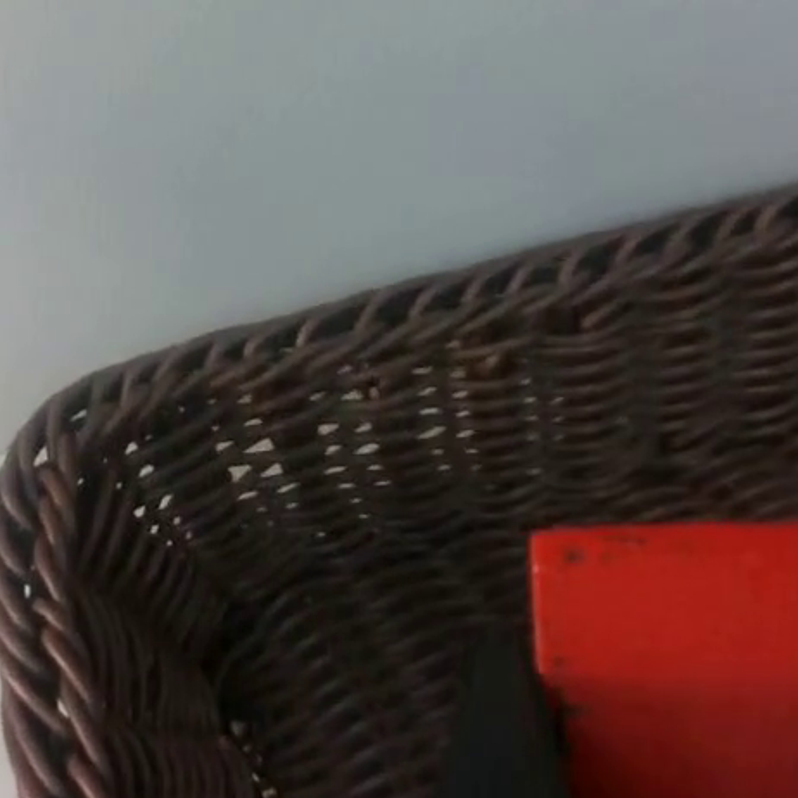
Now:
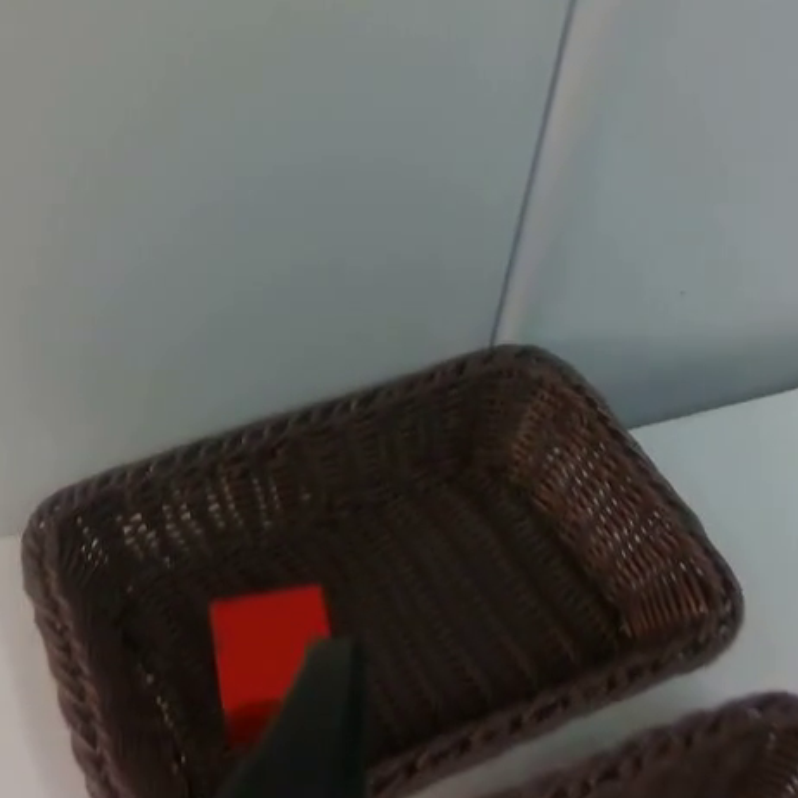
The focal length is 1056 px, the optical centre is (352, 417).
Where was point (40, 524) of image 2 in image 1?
[38, 454]
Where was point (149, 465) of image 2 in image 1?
[296, 331]
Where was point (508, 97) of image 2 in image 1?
out of view
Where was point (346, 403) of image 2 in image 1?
[739, 219]
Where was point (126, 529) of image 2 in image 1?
[239, 472]
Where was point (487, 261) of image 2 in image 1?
out of view
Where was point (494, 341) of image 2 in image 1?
out of view
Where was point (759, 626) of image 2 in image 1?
out of view
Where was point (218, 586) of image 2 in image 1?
[424, 601]
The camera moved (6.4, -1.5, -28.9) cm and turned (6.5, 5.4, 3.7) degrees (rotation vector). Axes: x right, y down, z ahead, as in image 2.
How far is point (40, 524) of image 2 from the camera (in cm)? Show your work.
Same point in image 1: (38, 454)
Lens distortion: small
With the camera's turn undone = (38, 454) rotated by (-6.5, -5.4, -3.7) degrees = (-71, 603)
Parallax in x = -71 - 40 = -111 px
Pixels from centre = -71 - 352 = -423 px
Depth = (focal length * move right - pixels from centre * move ahead) / parallax = (1056 * 6.4 - (-423) * (-28.9)) / (-111) = (6758.4 - 12224.7) / (-111) = -5466.3 / (-111) = 49.2 cm
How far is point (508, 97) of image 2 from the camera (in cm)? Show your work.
Same point in image 1: out of view, so can't triangulate
Depth by eye ≈ 43.5 cm
